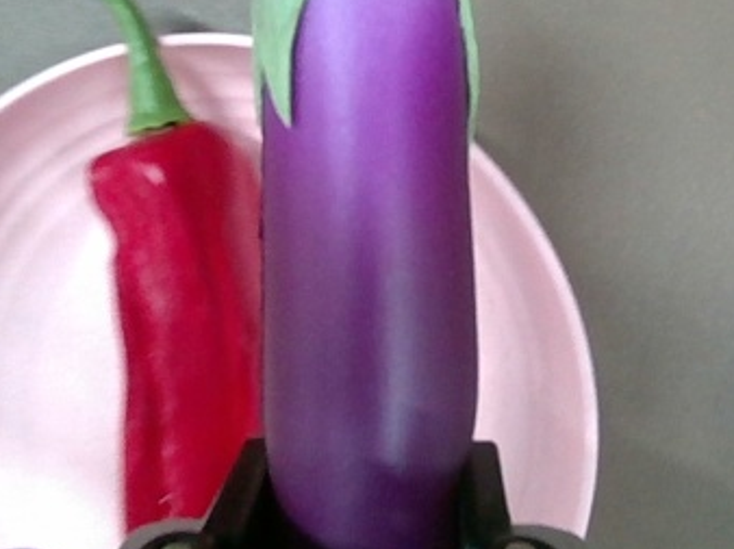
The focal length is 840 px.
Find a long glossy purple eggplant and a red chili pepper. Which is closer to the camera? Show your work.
Long glossy purple eggplant: pixel (363, 31), depth ~ 11.6 cm
Red chili pepper: pixel (176, 194), depth ~ 19.7 cm
Compare the depths: 11.6 < 19.7
Closer to the camera: long glossy purple eggplant
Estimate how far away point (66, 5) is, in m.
0.245
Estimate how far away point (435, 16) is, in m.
0.118
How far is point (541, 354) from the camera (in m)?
0.209
